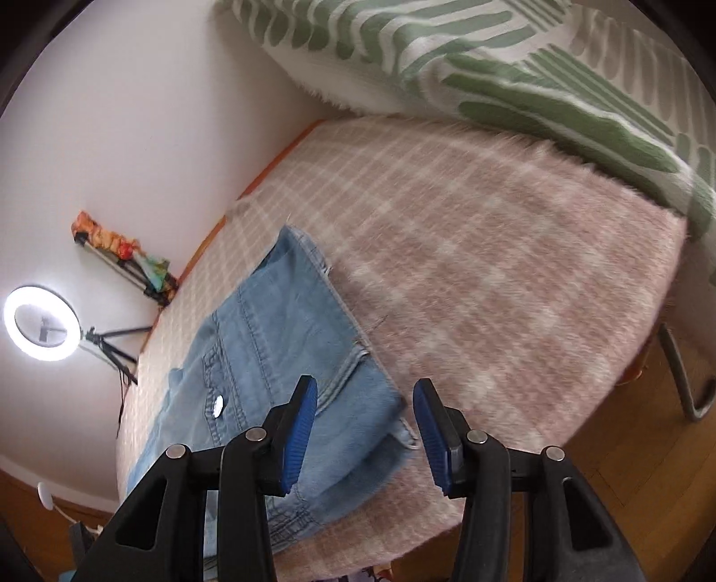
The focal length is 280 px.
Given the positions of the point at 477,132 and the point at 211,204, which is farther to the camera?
the point at 211,204

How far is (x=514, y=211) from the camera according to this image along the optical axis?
0.459ft

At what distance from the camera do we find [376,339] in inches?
6.34

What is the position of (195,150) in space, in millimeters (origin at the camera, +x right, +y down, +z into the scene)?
(-348, -338, 434)

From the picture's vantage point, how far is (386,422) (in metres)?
0.125

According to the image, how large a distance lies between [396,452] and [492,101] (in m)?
0.282

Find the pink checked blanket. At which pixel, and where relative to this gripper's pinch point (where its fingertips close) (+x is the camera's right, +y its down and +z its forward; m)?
(492, 269), offset (0.071, -0.058, 0.007)

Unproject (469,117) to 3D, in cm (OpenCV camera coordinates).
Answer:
(10.8, -18.7, 20.5)

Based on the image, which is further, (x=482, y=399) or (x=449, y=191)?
(x=449, y=191)

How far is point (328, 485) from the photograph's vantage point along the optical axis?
0.125m

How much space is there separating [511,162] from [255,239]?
304 mm

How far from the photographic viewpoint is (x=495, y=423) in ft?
0.346

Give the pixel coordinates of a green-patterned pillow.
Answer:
(492, 58)

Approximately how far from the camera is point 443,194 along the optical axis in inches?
6.98

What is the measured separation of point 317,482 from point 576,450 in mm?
129

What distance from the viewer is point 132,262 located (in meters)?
0.445

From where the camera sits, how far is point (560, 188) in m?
0.125

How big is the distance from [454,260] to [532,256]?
0.152 ft

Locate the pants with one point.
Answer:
[287,336]

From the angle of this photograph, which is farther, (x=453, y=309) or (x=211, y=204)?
(x=211, y=204)

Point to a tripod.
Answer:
(111,350)
